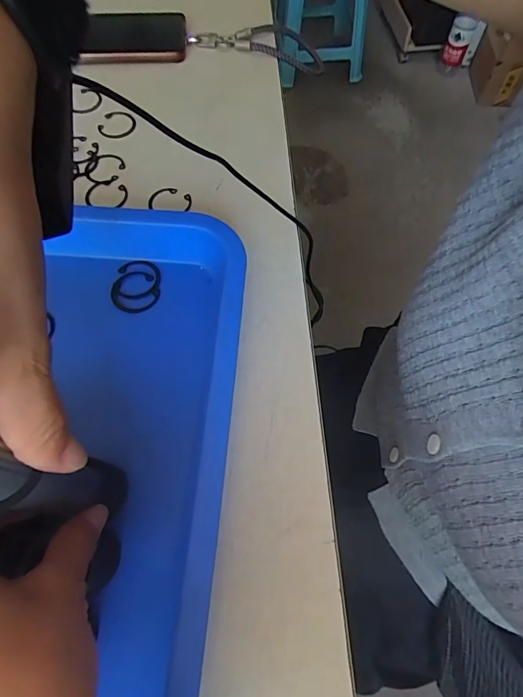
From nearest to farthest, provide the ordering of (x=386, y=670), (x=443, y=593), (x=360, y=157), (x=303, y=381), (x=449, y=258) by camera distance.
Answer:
(x=449, y=258), (x=303, y=381), (x=443, y=593), (x=386, y=670), (x=360, y=157)

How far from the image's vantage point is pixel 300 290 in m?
0.320

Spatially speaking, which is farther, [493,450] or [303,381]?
[303,381]

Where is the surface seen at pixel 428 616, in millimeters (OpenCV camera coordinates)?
(135, 216, 332)

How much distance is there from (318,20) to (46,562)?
2287mm

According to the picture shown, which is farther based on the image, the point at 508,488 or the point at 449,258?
the point at 449,258

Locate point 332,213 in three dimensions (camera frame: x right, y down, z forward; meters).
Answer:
(0.238, -0.451, 1.375)

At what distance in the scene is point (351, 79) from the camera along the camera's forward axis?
165.5 cm

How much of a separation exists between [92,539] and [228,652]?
0.093 meters

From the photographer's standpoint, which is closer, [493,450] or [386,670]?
[493,450]

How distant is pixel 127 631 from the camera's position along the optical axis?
0.212 m

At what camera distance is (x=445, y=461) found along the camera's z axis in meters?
0.226

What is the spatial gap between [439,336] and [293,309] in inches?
4.53

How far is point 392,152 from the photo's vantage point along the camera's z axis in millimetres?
1462

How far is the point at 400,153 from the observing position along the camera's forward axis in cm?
145.1

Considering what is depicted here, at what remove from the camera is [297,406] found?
0.276m

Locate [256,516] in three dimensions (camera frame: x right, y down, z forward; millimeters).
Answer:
(-3, 100, 246)

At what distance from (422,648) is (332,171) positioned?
1349 millimetres

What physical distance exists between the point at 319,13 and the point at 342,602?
2.210 meters

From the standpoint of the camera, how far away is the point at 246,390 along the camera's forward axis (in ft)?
0.919

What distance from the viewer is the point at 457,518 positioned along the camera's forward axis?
216 mm

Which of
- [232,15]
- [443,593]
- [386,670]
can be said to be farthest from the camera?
[232,15]

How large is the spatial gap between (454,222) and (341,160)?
4.355ft
